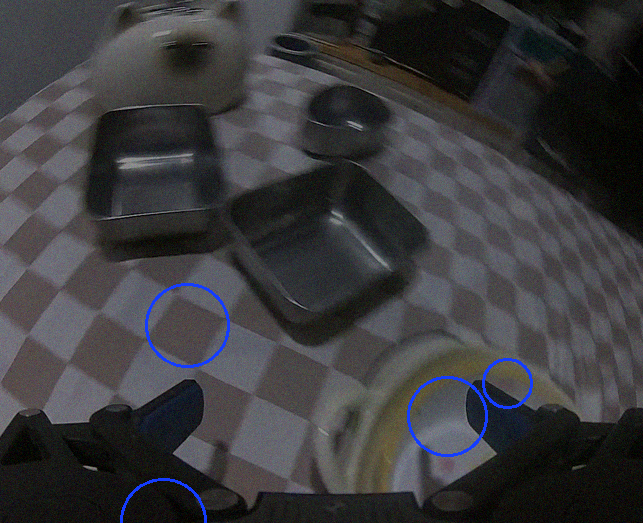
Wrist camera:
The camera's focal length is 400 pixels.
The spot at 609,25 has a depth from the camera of 1224 millimeters.
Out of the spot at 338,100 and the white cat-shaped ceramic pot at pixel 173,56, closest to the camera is the white cat-shaped ceramic pot at pixel 173,56.
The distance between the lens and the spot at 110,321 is 223 millimeters.
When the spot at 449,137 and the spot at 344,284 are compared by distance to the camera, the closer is the spot at 344,284.
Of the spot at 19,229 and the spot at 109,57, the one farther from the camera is the spot at 109,57.
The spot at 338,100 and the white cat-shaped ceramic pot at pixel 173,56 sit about 180 millimeters from each other.
